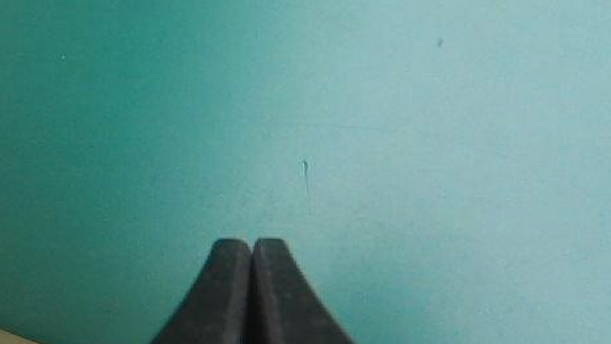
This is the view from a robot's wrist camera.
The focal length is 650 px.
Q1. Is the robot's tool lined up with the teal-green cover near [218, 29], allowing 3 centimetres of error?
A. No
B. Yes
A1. B. Yes

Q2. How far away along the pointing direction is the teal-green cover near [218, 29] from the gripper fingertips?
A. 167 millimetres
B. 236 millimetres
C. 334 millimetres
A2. B. 236 millimetres

